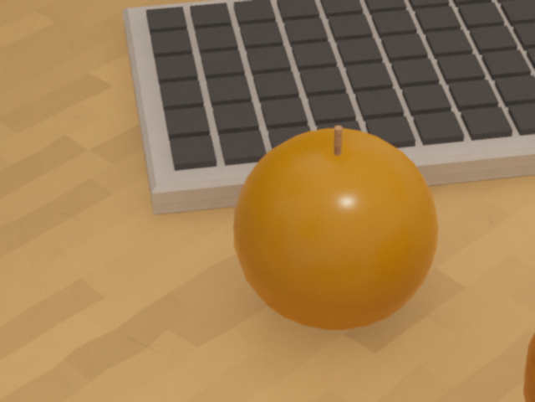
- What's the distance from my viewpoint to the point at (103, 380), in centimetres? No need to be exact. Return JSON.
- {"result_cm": 48}
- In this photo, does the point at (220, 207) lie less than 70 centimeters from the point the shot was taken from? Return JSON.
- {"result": true}
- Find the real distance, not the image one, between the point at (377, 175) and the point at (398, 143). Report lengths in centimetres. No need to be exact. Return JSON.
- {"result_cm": 9}
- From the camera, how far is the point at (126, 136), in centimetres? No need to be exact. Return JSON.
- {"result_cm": 59}
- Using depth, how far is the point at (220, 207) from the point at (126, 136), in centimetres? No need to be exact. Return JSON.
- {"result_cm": 6}
